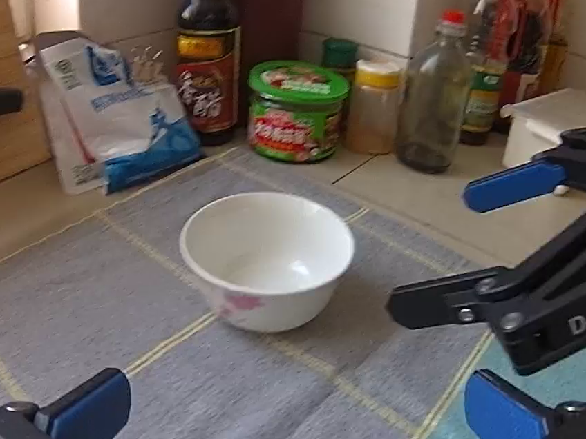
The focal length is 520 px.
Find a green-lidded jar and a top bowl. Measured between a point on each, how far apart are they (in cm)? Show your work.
Green-lidded jar: pixel (298, 101), depth ≈ 49.2 cm
Top bowl: pixel (267, 259), depth ≈ 37.7 cm
Gap across the image ≈ 15.5 cm
Depth gap = 49.2 - 37.7 = 11.5 cm
Straight-line distance = √(gap across the image² + depth gap²) = √(15.5² + 11.5²) = 19.3 cm
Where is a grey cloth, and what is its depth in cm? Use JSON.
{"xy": [298, 422], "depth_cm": 28.1}
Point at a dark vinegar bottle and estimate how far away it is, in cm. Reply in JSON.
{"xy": [206, 20], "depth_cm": 48.0}
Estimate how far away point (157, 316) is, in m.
0.339
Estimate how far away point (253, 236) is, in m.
0.373
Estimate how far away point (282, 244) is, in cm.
37.7
